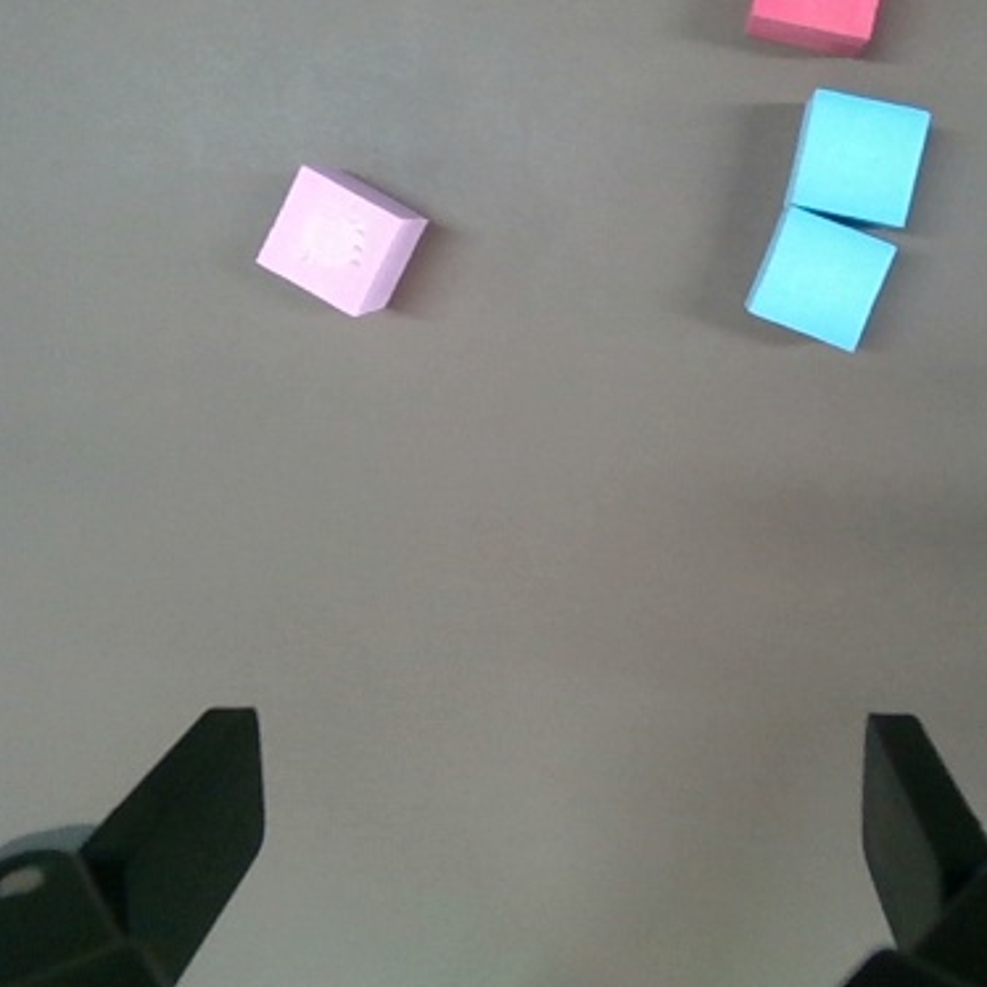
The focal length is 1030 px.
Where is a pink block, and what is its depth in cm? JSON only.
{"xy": [339, 241], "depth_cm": 55.3}
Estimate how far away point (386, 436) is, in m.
0.631
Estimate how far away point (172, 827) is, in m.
0.122
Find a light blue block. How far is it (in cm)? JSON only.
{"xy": [824, 267], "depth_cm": 54.0}
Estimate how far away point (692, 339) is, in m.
0.610
